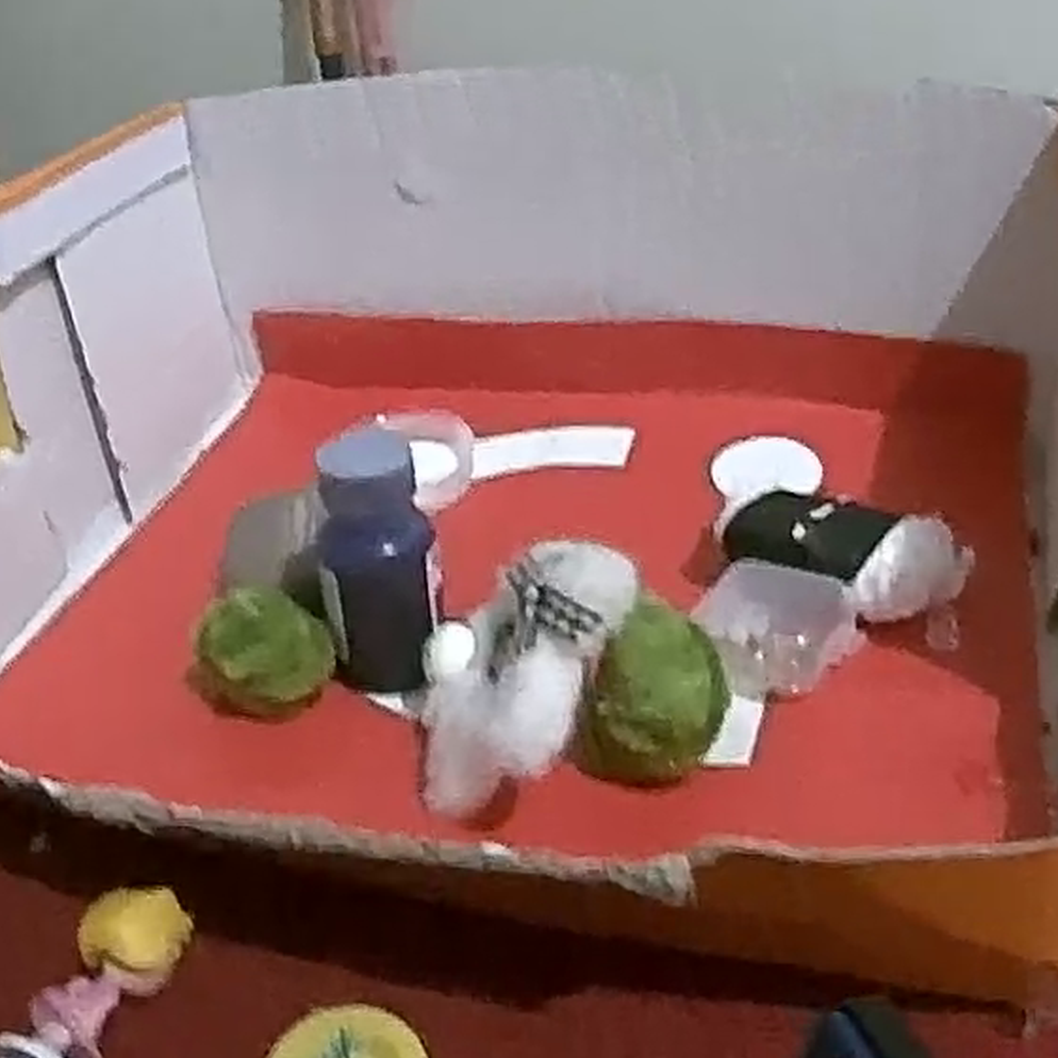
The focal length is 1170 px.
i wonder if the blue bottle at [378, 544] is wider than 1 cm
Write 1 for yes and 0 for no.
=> 1
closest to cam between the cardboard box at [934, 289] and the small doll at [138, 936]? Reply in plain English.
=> Of the two, the cardboard box at [934, 289] and the small doll at [138, 936], the one nearest the camera is the small doll.
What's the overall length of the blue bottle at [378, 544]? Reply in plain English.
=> The true length of the blue bottle at [378, 544], not its pixel size, is 6.1 cm.
